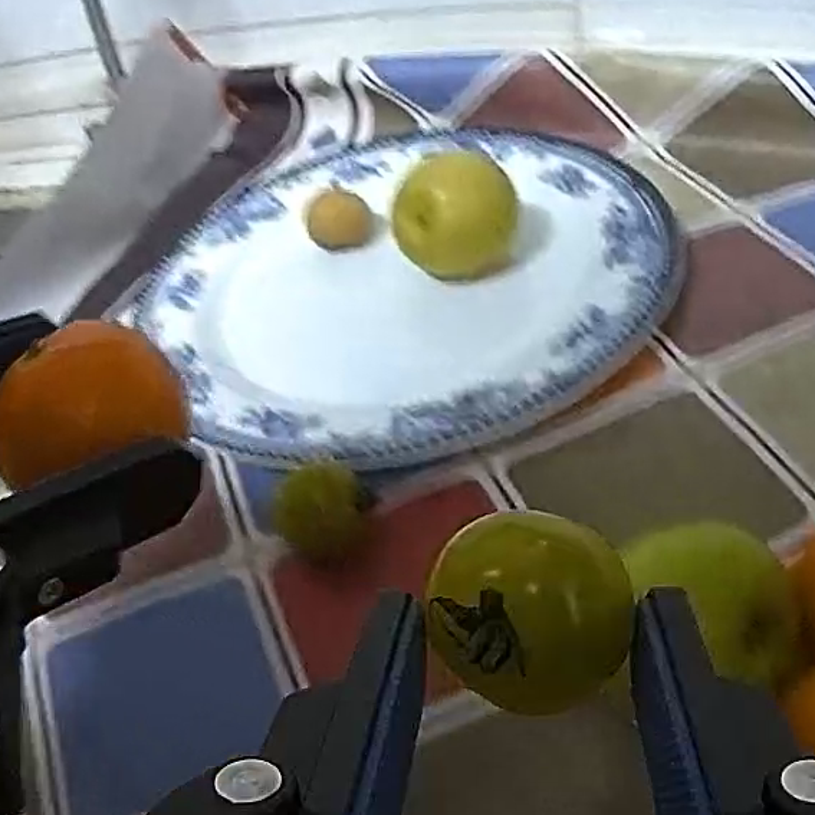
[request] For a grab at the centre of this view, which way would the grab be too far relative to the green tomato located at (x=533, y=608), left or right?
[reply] Left.
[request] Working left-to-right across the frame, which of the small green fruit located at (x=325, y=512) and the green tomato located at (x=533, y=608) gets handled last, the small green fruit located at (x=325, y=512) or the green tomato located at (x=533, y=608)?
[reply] The green tomato.
